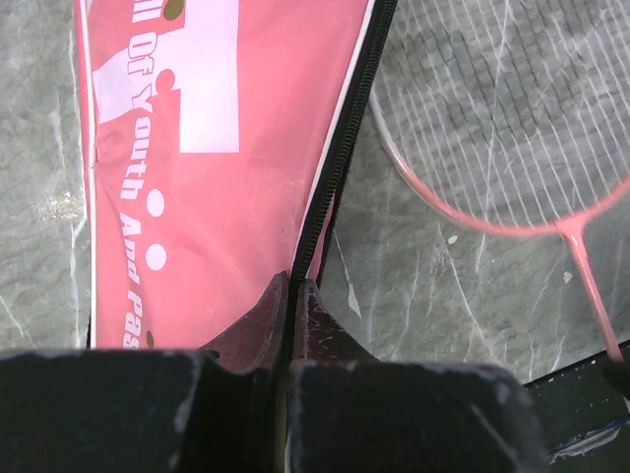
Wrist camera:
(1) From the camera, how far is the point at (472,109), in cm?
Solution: It's 28.2 cm away.
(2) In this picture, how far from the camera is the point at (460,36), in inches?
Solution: Looks like 10.8 in.
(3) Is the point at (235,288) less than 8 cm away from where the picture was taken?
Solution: No
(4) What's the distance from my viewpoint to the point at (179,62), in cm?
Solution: I'd say 18.6 cm.
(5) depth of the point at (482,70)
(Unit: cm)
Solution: About 28.0 cm from the camera.
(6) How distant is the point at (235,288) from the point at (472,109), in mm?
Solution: That's roughly 221 mm.
